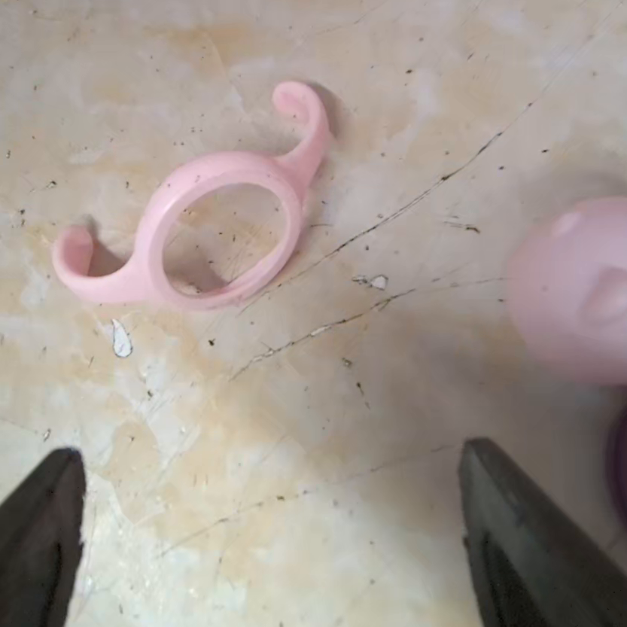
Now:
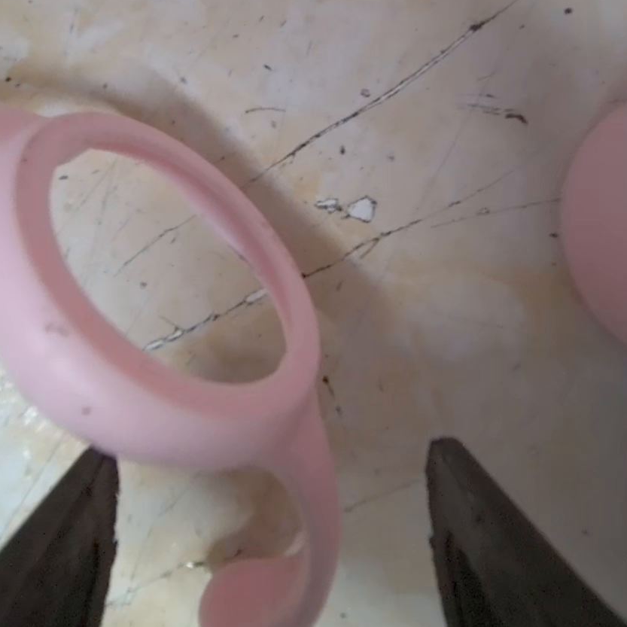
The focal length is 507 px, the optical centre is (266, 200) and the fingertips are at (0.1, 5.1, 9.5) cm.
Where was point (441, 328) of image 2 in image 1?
[430, 356]
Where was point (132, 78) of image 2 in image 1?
[249, 209]
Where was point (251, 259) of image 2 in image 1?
[313, 310]
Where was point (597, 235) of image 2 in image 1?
[521, 297]
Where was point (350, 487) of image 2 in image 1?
[374, 455]
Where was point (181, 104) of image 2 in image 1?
[275, 222]
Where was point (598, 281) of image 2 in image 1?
[523, 324]
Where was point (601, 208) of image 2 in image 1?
[517, 279]
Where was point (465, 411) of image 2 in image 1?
[448, 410]
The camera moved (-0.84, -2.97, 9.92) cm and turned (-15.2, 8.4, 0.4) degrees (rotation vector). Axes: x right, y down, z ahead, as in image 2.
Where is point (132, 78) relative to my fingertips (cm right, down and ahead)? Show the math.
Match in image 1: (249, 209)
Lens distortion: small
With the camera's turn undone = (249, 209) rotated by (15.2, -8.4, -0.4) degrees = (171, 71)
Disparity in x = 171 − 132 = 39 px
Pixels from centre = 171 − 266 = -95 px
Depth = (focal length × move right − pixels from centre × move ahead) / disparity = (507 × (-0.84) − (-95) × 9.92) / 39 = (-425.88 − (-942.4)) / 39 = 516.52 / 39 = 13.2 cm
Right of the camera ≈ -3.5 cm
Down from the camera ≈ -3.0 cm
Offset = (right, down, depth) − fingertips = (-3.5, -3.0, 13.2) − (0.1, 5.1, 9.5) = (-3.6, -8.1, 3.7) cm
Is that point where the fingertips would close? no
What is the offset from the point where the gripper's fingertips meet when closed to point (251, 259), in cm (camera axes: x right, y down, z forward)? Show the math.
Match in image 1: (313, 310)
Lens distortion: small, but non-square pixels can throw off triangulation
Estimated depth ≈ 12.5 cm
Right of the camera = (x − centre x) × depth / focal length = (251 − 266) × 12.5 / 507 = -0.4 cm
Down from the camera = (y − centre y) × depth / focal length = (259 − 200) × 12.5 / 507 = 1.5 cm
Offset = (right, down, depth) − fingertips = (-0.4, 1.5, 12.5) − (0.1, 5.1, 9.5) = (-0.5, -3.6, 3.0) cm
Is that point where the fingertips would close? no
